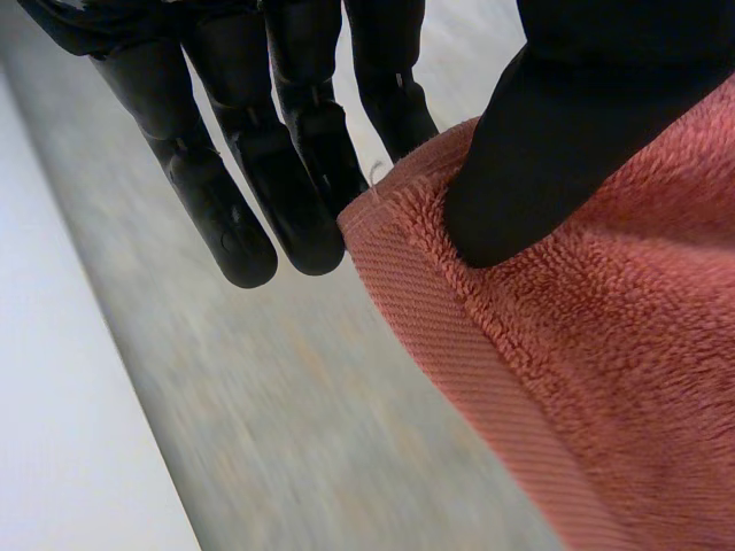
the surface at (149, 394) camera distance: 58.6 cm
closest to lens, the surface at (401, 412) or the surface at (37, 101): The surface at (401, 412)
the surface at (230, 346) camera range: 58.6 cm
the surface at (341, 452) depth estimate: 51.4 cm
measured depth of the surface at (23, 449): 39.0 cm
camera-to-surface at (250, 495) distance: 52.0 cm
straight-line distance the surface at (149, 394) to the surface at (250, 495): 19.2 cm
